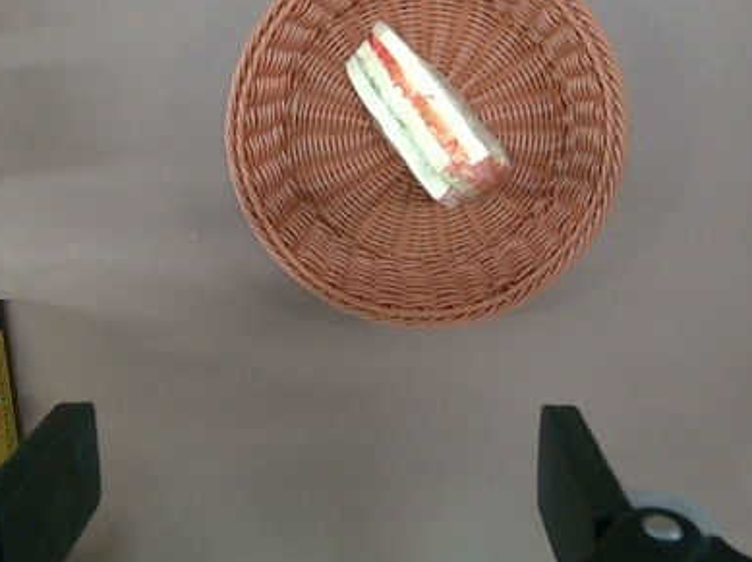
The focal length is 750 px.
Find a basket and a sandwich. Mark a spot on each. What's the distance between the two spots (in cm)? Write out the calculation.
Basket: at (289, 168), depth ~ 59.6 cm
Sandwich: at (424, 116), depth ~ 49.7 cm
Difference in the image plane ~ 10.7 cm
Depth difference = 59.6 - 49.7 = 9.9 cm
Total distance = sqrt(difference in the image plane**2 + depth difference**2) = sqrt(10.7**2 + 9.9**2) = 14.6 cm
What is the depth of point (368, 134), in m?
0.59
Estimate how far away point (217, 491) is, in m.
0.67
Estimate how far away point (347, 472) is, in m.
0.66
